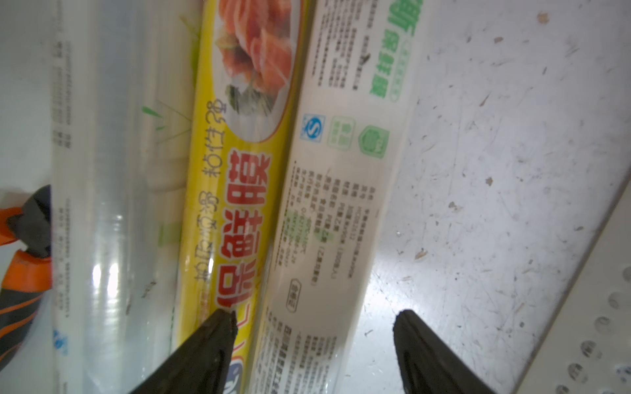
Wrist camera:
Point [160, 92] is how far from the camera in centimetres? Reply in plain English.
Answer:
Estimated at 8.2 centimetres.
Is the camera more than 6 centimetres away from point [260, 68]?
Answer:
Yes.
Can you tell how far point [195, 119] is from the camera in centimetres? Reply in plain English.
Answer:
I'd estimate 8.7 centimetres.
Camera-to-point [497, 276] range in centimetres? Reply in plain English.
Answer:
The camera is 13.8 centimetres from point [497, 276].
So how far away from us is point [68, 225] in this picture in centimetres? Reply in plain English.
Answer:
Estimated at 8.0 centimetres.
